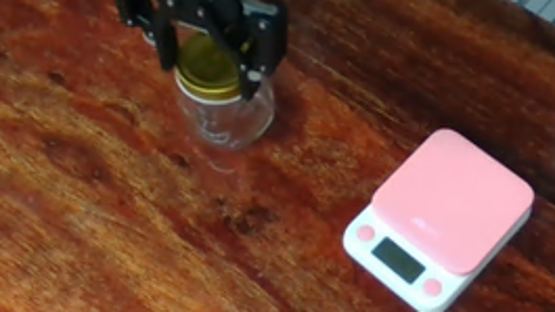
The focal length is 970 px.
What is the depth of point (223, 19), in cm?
71.1
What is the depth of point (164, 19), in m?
0.732
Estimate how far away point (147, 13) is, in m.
0.766
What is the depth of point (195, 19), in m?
0.711
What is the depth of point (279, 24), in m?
0.712
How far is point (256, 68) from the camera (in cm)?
73.3
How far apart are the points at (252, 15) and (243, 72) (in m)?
0.056
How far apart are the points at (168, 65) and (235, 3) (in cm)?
11.6
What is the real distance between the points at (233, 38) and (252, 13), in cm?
3.4
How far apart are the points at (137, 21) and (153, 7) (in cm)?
2.0
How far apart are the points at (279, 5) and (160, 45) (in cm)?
12.1
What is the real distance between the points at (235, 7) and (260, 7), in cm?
1.8
